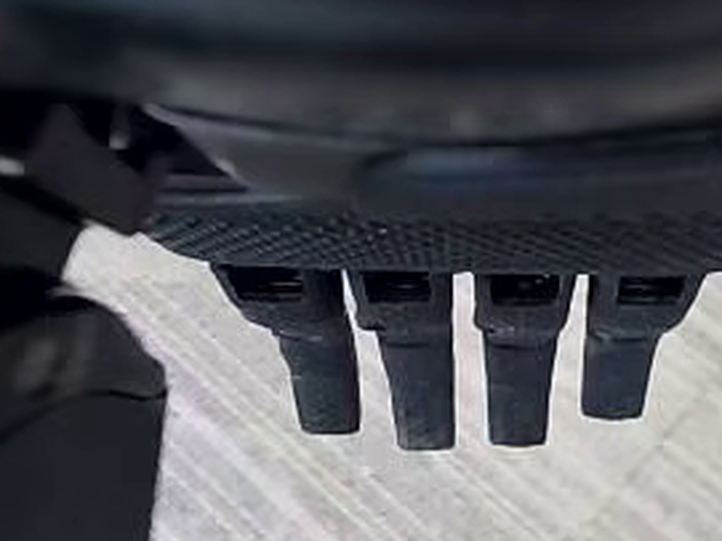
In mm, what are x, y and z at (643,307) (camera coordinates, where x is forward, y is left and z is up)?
(128, -47, -6)

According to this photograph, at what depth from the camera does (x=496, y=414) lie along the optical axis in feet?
0.543

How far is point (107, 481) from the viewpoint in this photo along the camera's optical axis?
0.069 metres

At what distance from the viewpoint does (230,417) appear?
30.62 inches

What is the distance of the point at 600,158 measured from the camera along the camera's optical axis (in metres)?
0.063

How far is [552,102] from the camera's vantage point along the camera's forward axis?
0.057 m

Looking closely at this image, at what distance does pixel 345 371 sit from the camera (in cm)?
15.9

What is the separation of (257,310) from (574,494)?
0.559 meters

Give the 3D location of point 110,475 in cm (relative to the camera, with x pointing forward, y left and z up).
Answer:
(6.9, 2.0, -1.7)

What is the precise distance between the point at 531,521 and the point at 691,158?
24.32 inches

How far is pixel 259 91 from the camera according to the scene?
57 millimetres

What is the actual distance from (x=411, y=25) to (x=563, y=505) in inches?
24.82

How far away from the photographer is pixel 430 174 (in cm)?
6.4

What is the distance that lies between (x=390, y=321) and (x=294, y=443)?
0.627m

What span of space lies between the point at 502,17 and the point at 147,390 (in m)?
0.047

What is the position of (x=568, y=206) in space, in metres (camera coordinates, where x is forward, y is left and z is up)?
(0.066, -0.017, 0.005)

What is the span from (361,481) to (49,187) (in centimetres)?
66.8

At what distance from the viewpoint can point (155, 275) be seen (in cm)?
87.9
